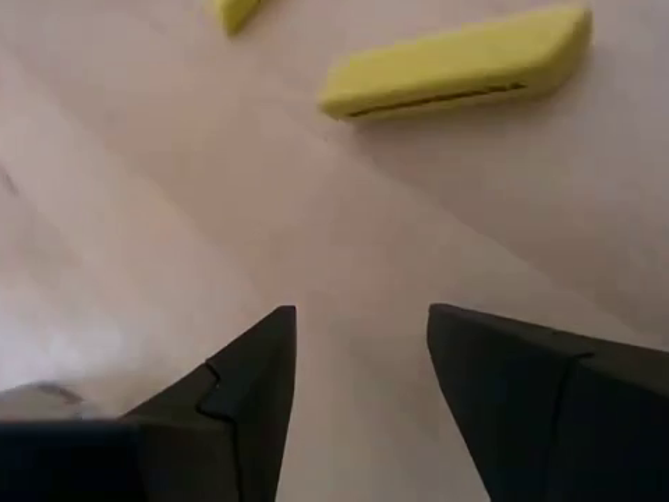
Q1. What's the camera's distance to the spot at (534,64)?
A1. roughly 3.5 in

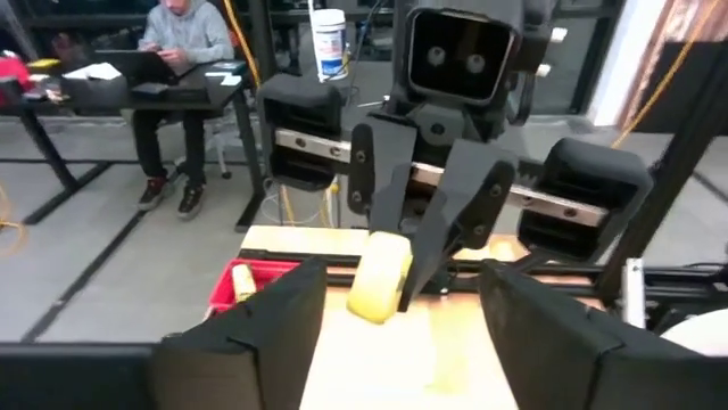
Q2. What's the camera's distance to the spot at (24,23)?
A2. roughly 126.7 in

